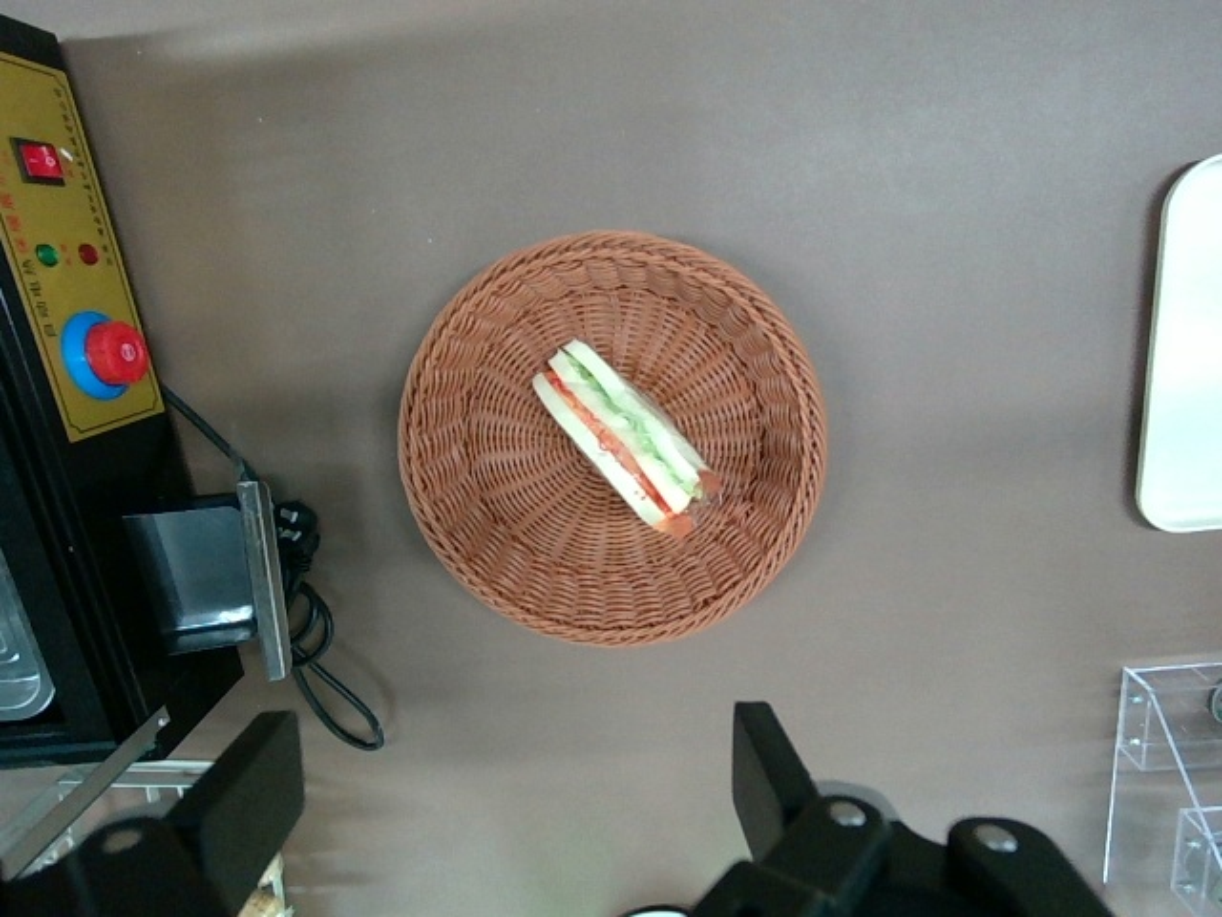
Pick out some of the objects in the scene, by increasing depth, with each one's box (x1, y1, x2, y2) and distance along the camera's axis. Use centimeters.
sandwich: [533, 340, 722, 539], 45.8 cm
black toaster oven: [0, 17, 242, 766], 47.2 cm
white tray: [1136, 155, 1222, 533], 54.9 cm
brown wicker basket: [399, 231, 827, 646], 56.0 cm
clear acrylic box: [1104, 661, 1222, 917], 64.6 cm

